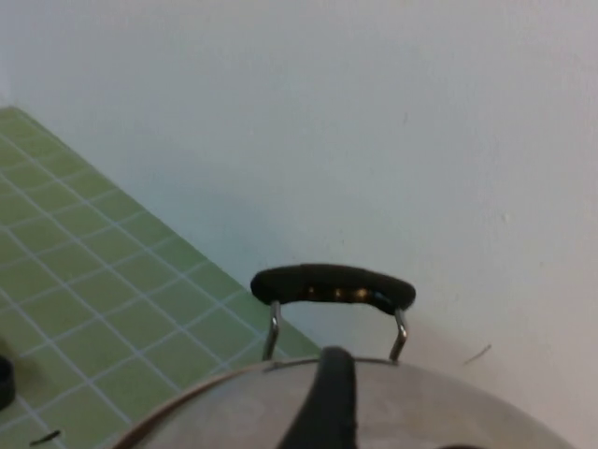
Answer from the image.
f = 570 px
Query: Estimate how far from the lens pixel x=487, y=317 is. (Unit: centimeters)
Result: approx. 40.5cm
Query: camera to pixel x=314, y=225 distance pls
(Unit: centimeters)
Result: approx. 47.1cm
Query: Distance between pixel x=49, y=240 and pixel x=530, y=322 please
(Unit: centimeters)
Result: approx. 38.5cm
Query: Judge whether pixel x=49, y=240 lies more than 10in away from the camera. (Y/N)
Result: Y
